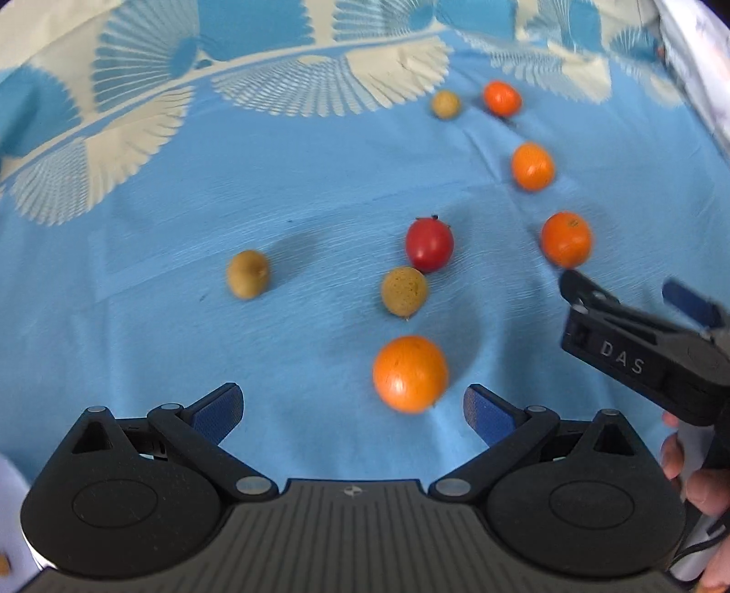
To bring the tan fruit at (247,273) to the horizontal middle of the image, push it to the right.
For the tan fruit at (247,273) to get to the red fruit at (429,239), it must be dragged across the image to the right.
